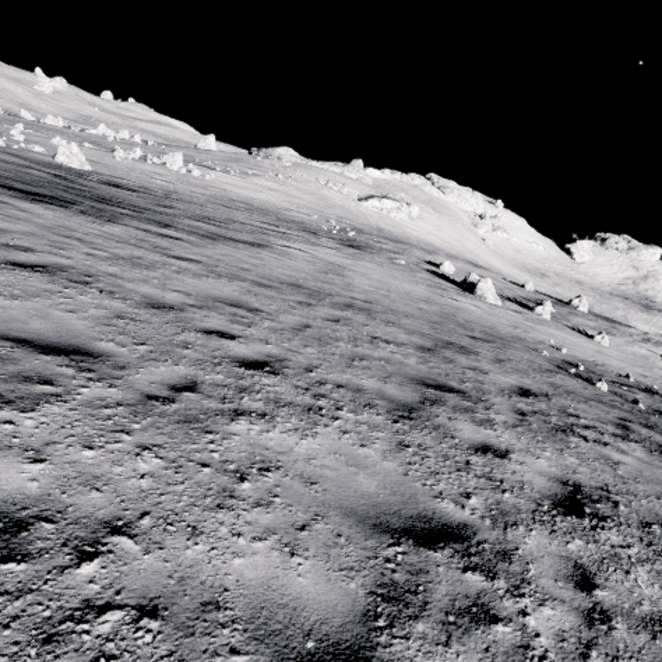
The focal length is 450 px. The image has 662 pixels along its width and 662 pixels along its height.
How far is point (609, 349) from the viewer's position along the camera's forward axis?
24590mm

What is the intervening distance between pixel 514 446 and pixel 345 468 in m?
3.09

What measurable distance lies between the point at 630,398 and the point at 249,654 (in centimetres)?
1358

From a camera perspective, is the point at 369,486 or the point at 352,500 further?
the point at 369,486

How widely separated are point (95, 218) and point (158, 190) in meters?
13.9

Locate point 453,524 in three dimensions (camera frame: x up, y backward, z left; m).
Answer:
(-1.73, -4.13, -1.08)

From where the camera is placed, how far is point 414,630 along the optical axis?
2913mm

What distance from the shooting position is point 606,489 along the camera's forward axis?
19.7 feet

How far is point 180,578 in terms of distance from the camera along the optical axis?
2.66 m

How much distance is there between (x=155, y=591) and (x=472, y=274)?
2641 cm

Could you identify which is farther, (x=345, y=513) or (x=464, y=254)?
(x=464, y=254)

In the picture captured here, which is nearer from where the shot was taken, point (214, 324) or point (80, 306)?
point (80, 306)

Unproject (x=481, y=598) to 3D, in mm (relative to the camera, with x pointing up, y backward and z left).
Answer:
(-1941, -3386, -1082)

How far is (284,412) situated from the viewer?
502 cm

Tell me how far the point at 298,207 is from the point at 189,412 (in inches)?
1516

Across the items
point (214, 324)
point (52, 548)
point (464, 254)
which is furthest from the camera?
point (464, 254)

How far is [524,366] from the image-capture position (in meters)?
12.1

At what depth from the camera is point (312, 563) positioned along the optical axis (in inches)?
123

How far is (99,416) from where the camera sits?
381cm

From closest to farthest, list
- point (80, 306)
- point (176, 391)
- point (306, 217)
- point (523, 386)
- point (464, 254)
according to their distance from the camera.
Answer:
point (176, 391) < point (80, 306) < point (523, 386) < point (306, 217) < point (464, 254)

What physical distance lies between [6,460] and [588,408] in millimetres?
10416

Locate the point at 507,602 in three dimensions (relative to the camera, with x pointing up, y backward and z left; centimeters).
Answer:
(-200, -344, -129)

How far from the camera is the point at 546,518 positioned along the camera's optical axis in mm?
4783
